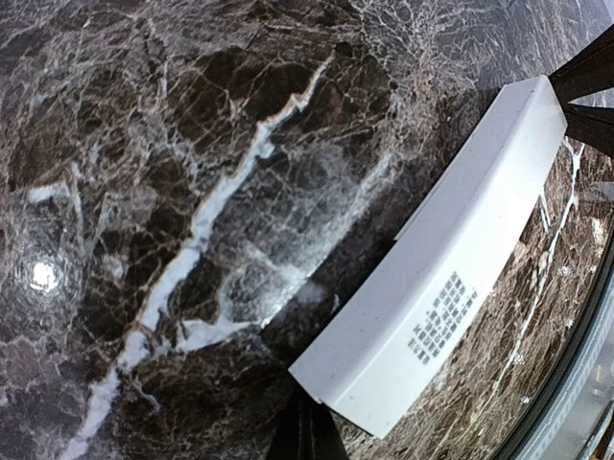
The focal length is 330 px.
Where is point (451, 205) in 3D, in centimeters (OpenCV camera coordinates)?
(4.5, -0.8, 9.0)

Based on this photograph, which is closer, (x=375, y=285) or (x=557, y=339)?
(x=375, y=285)

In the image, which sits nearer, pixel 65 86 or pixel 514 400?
pixel 65 86

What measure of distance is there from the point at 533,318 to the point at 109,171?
0.688ft

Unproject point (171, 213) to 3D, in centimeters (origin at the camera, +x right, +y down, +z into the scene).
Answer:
(-3.1, -0.4, 7.6)

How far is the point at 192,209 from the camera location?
3.08 inches

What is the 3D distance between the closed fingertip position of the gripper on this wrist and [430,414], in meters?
0.068

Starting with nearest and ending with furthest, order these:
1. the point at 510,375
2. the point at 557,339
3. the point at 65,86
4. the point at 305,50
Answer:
the point at 65,86 < the point at 305,50 < the point at 510,375 < the point at 557,339

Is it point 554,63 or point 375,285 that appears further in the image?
point 554,63

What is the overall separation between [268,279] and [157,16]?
0.078 meters

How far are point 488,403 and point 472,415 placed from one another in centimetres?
1.5

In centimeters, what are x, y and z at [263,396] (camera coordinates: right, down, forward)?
(-1.1, 4.9, 9.0)

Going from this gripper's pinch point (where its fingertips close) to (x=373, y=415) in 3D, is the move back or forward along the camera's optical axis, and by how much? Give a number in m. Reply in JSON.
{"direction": "back", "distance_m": 0.018}

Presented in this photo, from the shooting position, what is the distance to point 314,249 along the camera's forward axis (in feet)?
0.303

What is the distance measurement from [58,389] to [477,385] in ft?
0.565

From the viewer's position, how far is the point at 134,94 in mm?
70

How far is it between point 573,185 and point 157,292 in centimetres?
24.0

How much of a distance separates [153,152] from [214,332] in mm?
49

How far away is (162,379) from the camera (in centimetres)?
7.8

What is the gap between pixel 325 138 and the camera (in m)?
0.091

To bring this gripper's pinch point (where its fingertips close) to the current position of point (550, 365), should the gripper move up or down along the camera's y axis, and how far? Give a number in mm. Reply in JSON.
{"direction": "down", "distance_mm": 43}

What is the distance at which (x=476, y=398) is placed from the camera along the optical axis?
0.447ft

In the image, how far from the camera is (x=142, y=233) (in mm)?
74

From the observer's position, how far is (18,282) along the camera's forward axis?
6.1cm

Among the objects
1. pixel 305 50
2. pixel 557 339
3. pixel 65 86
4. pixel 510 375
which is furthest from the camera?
pixel 557 339

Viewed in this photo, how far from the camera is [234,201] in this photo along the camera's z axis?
82 mm

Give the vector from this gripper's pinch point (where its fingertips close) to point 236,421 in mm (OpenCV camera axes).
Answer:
(-21, 3, -5)
